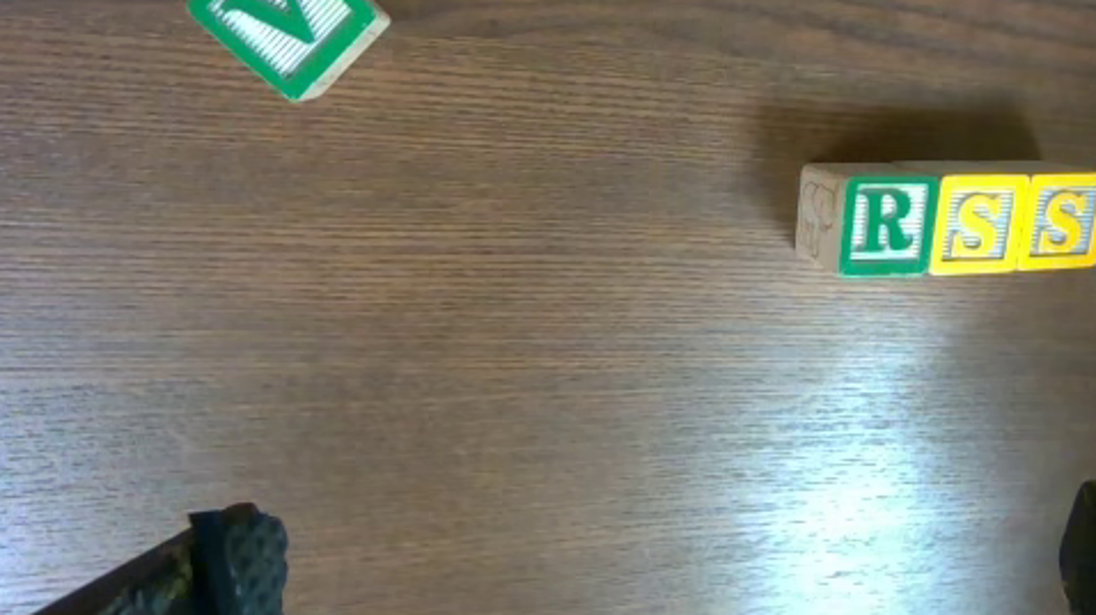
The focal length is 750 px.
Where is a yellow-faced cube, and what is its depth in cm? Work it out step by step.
Position in the image: (1069, 198)
Edge pixels: (1065, 173), (1065, 267)
Size in the image = 267 - 173 = 94 px
Real size: about 3.0 cm
Depth = focal length * real size / size in the image = 750 * 3.0 / 94 = 23.9 cm
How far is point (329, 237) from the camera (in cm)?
21.4
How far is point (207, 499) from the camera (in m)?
0.228
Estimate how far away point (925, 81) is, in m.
0.241
